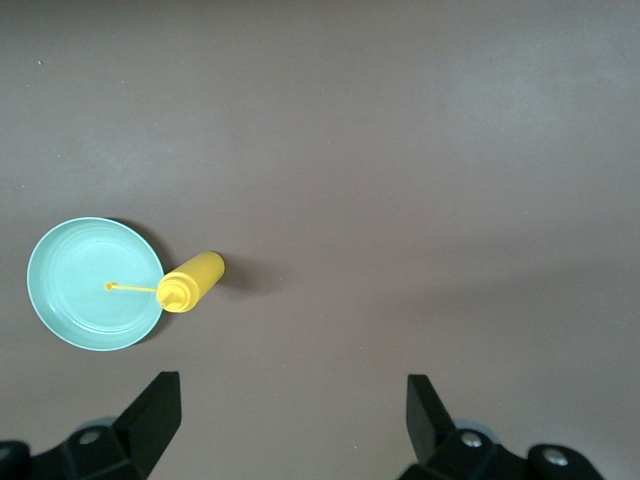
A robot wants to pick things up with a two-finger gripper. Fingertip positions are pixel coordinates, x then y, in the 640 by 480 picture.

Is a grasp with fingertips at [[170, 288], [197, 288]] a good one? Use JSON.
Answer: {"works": false, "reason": "too_narrow"}

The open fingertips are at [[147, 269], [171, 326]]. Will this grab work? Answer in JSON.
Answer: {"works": false, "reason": "slips"}

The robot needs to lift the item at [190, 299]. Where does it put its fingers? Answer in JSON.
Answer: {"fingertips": [[165, 264], [203, 310]]}

